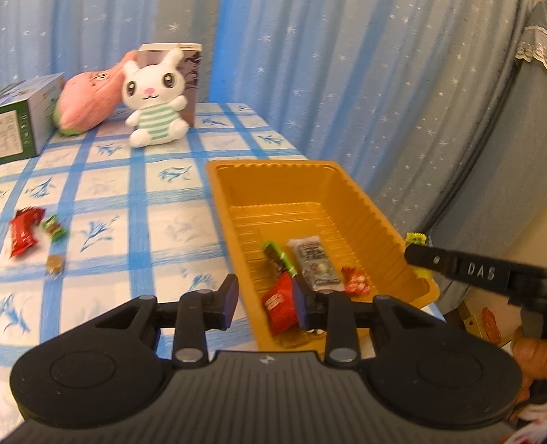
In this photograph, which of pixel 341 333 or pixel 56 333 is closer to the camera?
pixel 341 333

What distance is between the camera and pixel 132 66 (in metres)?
0.402

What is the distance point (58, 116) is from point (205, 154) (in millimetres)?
353

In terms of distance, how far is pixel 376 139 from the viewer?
94.3 cm

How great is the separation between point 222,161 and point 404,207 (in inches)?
43.20

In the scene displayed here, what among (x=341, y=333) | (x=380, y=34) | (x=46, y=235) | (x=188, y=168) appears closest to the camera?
(x=341, y=333)

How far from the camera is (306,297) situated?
10.7 cm

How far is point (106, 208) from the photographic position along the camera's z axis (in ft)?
1.064

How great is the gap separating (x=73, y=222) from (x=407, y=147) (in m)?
1.178

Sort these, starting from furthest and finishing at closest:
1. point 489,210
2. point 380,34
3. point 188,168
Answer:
point 489,210, point 380,34, point 188,168

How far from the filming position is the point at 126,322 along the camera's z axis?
79 mm

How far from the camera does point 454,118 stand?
2.847 ft

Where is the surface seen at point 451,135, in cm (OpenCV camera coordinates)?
(78.5, -37.2, 91.5)

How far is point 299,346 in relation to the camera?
0.771 ft

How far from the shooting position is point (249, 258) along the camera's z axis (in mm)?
326

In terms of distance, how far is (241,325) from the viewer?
25.8 cm

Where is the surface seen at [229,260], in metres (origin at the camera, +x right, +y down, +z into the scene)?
(-0.054, 0.048, 0.318)

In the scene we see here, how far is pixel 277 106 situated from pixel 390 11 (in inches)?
20.83

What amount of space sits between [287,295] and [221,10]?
2.443 ft

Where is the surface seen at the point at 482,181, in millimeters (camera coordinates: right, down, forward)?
(879, -163, 837)

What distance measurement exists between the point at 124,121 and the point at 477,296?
1.658 metres

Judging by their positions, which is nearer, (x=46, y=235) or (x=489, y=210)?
(x=46, y=235)

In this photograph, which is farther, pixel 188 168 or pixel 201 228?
pixel 188 168
